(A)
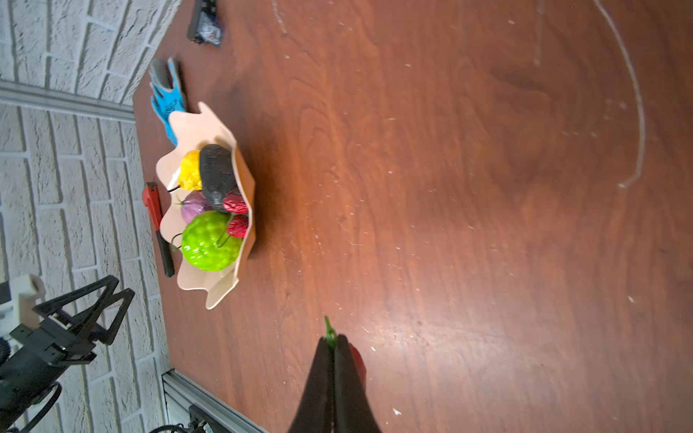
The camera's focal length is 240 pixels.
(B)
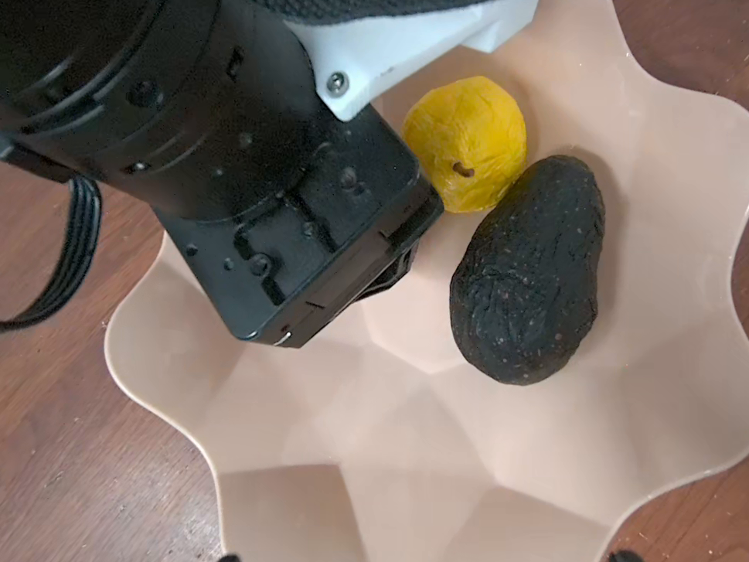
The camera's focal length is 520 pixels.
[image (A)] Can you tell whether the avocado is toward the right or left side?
left
